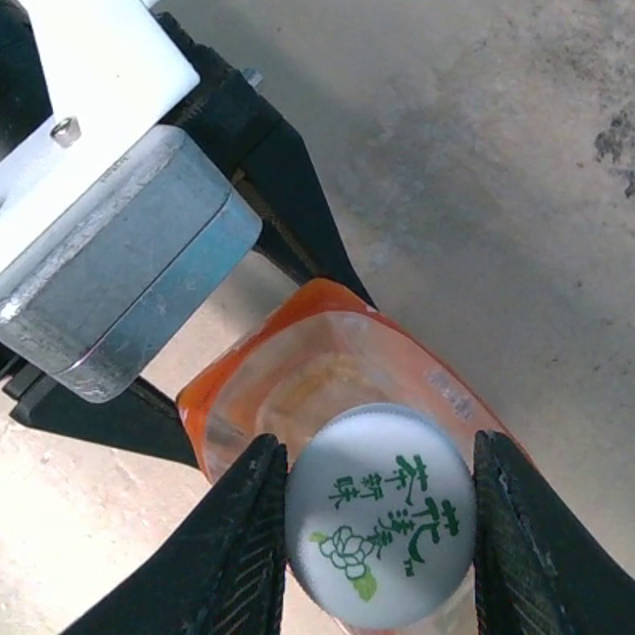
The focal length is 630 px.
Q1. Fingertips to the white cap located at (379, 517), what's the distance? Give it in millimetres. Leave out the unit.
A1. 7

